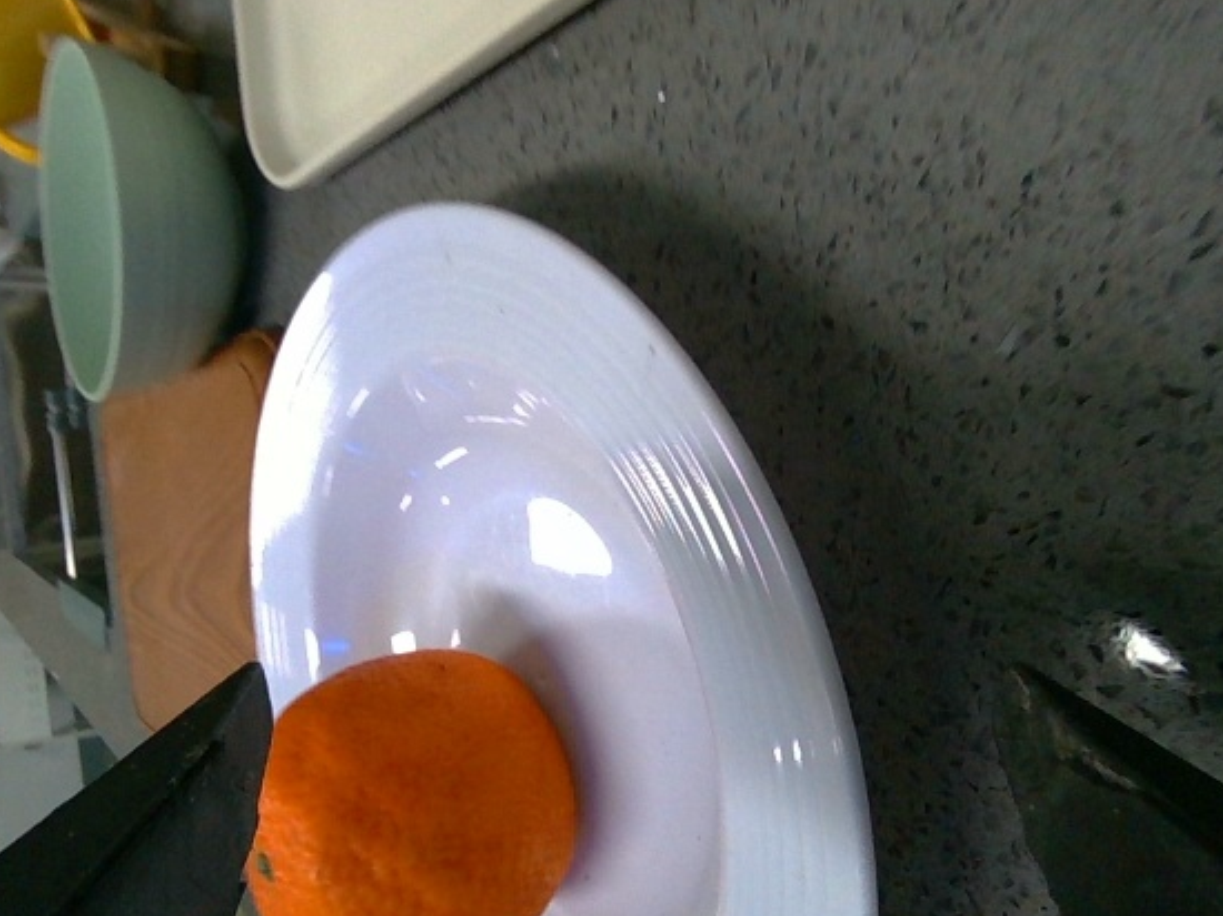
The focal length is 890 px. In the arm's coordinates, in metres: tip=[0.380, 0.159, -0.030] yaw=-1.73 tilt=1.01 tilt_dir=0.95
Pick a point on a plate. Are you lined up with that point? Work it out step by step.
Plate: pixel (763, 681)
Where the gripper would land if it went straight down: (778, 645)
Error right in the picture ≈ -0.003 m
Error up in the picture ≈ -0.007 m
Picture right, in the arm's axes = (cos(yaw), sin(yaw)) = (cos(-1.73), sin(-1.73)) = (-0.159, -0.987)
Picture up, in the arm's axes = (-sin(yaw), cos(yaw)) = (0.987, -0.159)
Move = error right * picture right + error up * picture up = -0.003 * (-0.159, -0.987) + (-0.007) * (0.987, -0.159) = (-0.006, 0.004) m
Target = tip + move = (0.380, 0.159) + (-0.006, 0.004) = (0.374, 0.163) m
Distance to move = sqrt((-0.006)^2 + 0.004^2) = 0.007 m
Lined up (within 0.02 m)? 0.007 < 0.02, so yes
